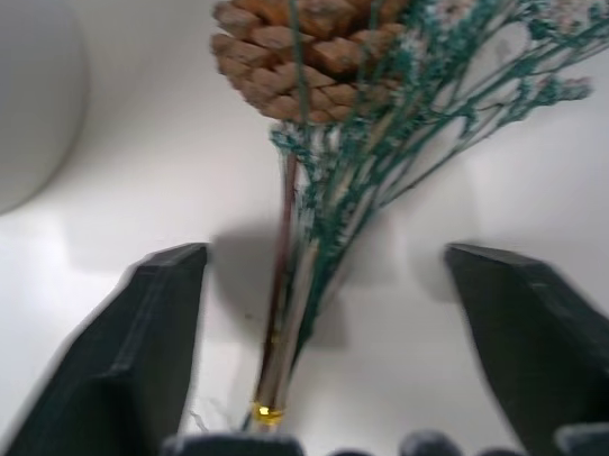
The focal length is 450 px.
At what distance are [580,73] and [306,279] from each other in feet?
0.259

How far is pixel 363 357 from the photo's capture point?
111mm

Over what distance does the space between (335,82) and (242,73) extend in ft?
0.060

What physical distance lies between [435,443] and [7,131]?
0.099 meters

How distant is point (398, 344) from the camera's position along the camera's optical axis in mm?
111

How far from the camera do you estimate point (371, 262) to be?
0.363ft

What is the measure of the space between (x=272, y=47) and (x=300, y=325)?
0.059 meters

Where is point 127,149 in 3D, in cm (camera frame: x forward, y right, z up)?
(11.4, -4.6, 2.0)

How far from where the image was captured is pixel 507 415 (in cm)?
8.2

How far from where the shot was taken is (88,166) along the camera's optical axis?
0.376 ft

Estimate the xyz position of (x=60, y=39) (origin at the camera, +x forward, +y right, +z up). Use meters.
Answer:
(0.098, -0.056, 0.043)

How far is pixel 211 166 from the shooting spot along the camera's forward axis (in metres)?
0.111

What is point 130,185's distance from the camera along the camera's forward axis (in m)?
0.115

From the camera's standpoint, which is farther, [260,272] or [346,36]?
[260,272]

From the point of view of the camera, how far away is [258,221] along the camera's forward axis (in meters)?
0.109

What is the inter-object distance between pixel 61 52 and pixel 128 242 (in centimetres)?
4.8

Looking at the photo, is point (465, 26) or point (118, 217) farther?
point (118, 217)

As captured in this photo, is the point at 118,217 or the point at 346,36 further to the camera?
the point at 118,217

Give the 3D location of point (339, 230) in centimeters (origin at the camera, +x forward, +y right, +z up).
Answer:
(9.5, 0.7, -0.1)

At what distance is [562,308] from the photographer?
0.070m

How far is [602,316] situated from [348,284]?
0.180 feet
